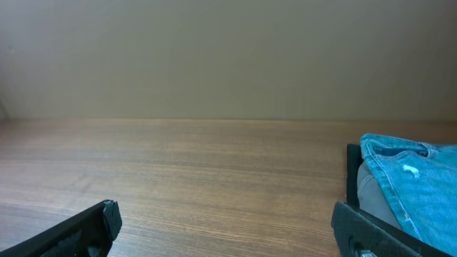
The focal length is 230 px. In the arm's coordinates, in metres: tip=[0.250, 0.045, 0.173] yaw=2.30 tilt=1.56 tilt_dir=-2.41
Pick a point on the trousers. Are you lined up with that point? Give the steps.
Trousers: at (372, 189)
Going straight down, the gripper lands: below the image
Error right in the image ≈ 0.182 m
Error up in the image ≈ 0.170 m
Image right, in the arm's axes = (cos(yaw), sin(yaw)) = (cos(2.30), sin(2.30)) = (-0.666, 0.746)
Image up, in the arm's axes = (-sin(yaw), cos(yaw)) = (-0.746, -0.666)
Move = error right * image right + error up * image up = 0.182 * (-0.666, 0.746) + 0.170 * (-0.746, -0.666) = (-0.248, 0.023) m
New position = tip + move = (0.250, 0.045) + (-0.248, 0.023) = (0.002, 0.068) m
Distance to move = sqrt((-0.248)^2 + 0.023^2) = 0.249 m
Lined up (within 0.02 m)? 0.249 >= 0.02, so no
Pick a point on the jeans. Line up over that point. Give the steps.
Jeans: at (418, 178)
Going straight down, the gripper lands: below the image
Error right in the image ≈ 0.248 m
Error up in the image ≈ 0.182 m
Image right, in the arm's axes = (cos(yaw), sin(yaw)) = (cos(2.30), sin(2.30)) = (-0.666, 0.746)
Image up, in the arm's axes = (-sin(yaw), cos(yaw)) = (-0.746, -0.666)
Move = error right * image right + error up * image up = 0.248 * (-0.666, 0.746) + 0.182 * (-0.746, -0.666) = (-0.301, 0.064) m
New position = tip + move = (0.250, 0.045) + (-0.301, 0.064) = (-0.051, 0.109) m
Distance to move = sqrt((-0.301)^2 + 0.064^2) = 0.308 m
Lined up before moving (within 0.02 m)? 0.308 >= 0.02, so no
